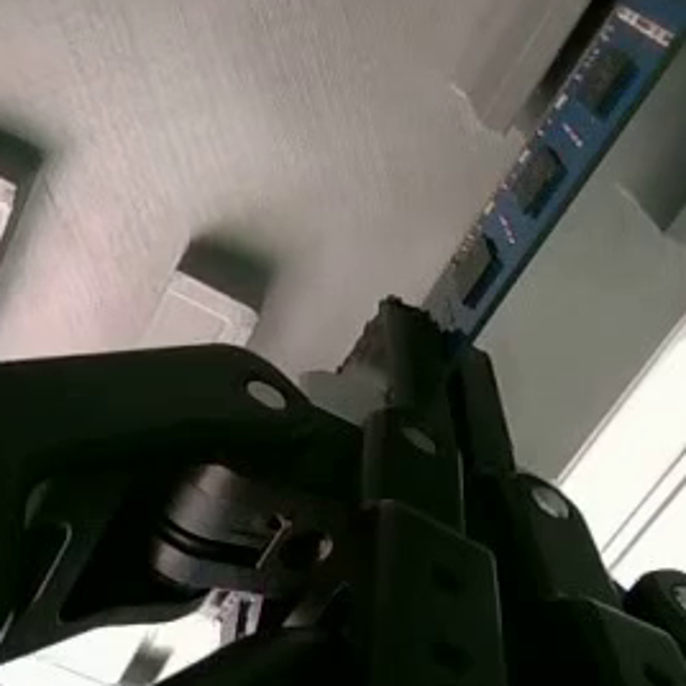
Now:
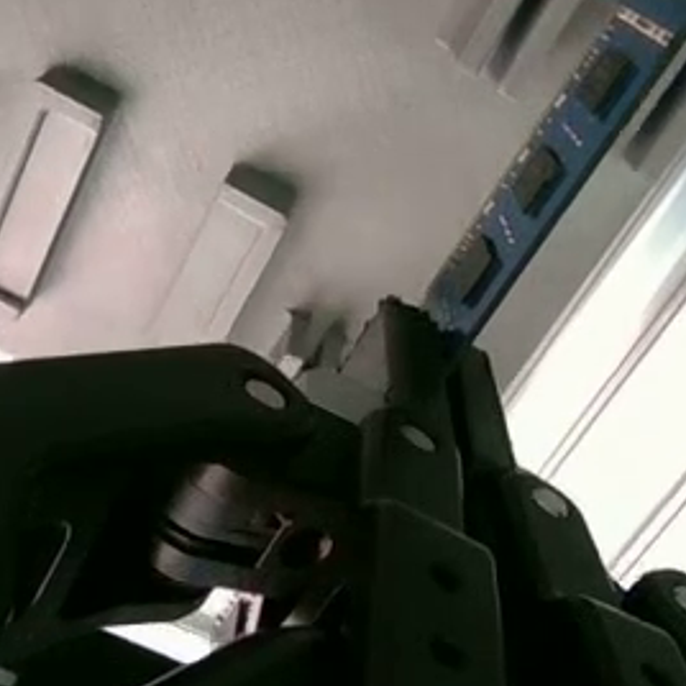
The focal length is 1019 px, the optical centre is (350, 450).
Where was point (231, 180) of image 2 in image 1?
[186, 265]
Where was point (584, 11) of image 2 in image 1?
hidden
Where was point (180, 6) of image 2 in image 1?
[117, 42]
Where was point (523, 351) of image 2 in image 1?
[554, 464]
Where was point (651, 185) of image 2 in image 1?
out of view
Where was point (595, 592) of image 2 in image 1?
on the gripper
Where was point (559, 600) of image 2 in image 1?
on the gripper
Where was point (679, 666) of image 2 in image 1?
on the gripper
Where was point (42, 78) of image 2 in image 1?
out of view
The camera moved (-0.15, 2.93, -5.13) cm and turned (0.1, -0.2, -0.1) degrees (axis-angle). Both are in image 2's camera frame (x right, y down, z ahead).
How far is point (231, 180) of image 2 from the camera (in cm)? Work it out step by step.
Match in image 1: (186, 265)
Lens distortion: small
Without the rotation = (186, 265) rotated by (-0.1, 0.2, 0.1) degrees = (190, 267)
Disparity in y = 267 - 180 = 87 px
Pixels from centre = 267 - 450 = -183 px
Depth = (focal length × move down - pixels from centre × move ahead) / disparity = (1019 × 2.93 - (-183) × (-5.13)) / 87 = (2985.67 - 938.79) / 87 = 2046.88 / 87 = 23.5 cm
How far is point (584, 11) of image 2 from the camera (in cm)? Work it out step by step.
Match in image 1: hidden, so can't triangulate
Estimated depth ≈ 22.4 cm
